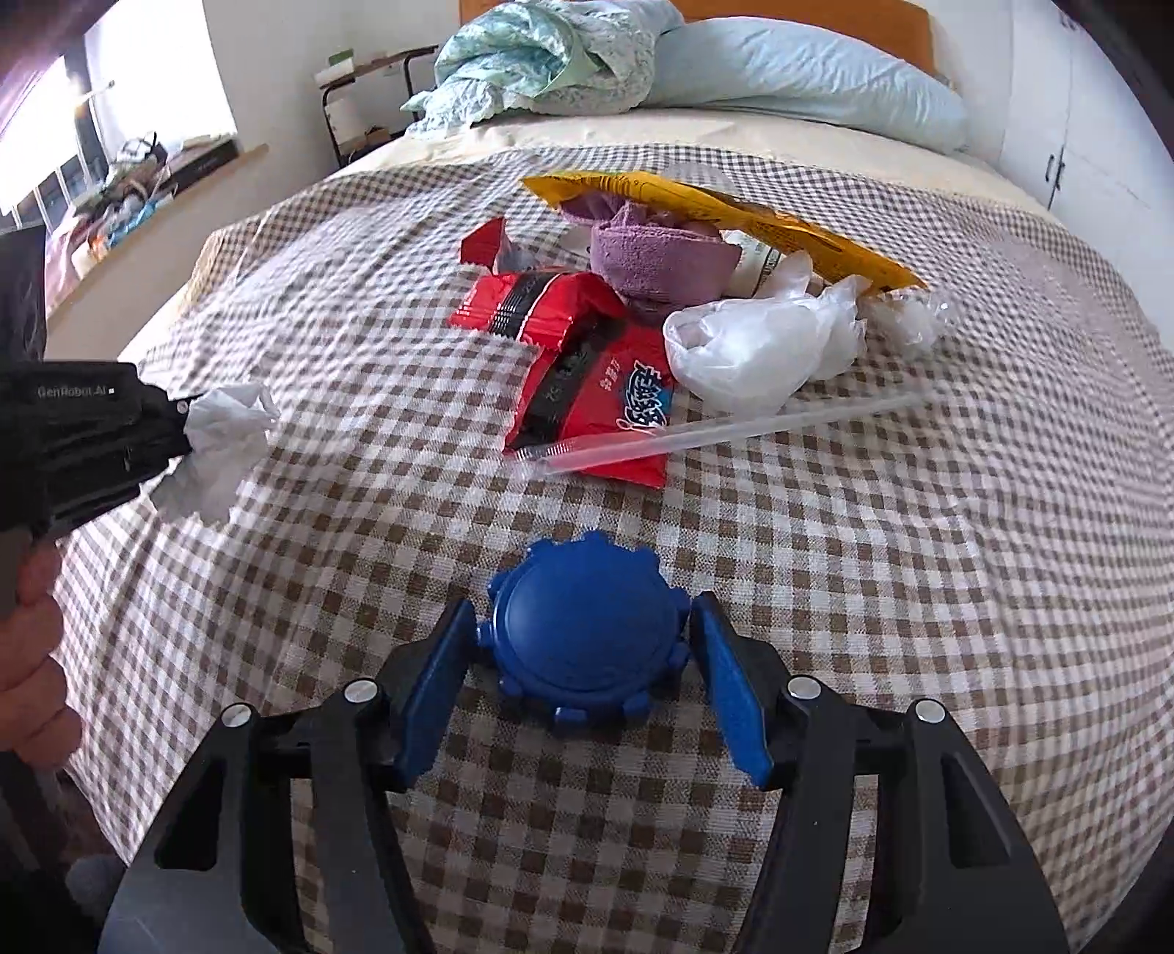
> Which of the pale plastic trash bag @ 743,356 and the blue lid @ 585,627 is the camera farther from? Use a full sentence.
For the pale plastic trash bag @ 743,356 versus the blue lid @ 585,627, the deeper object is the pale plastic trash bag.
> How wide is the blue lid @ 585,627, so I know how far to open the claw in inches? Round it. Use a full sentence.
A grasp on the blue lid @ 585,627 requires a jaw opening of about 2 in.
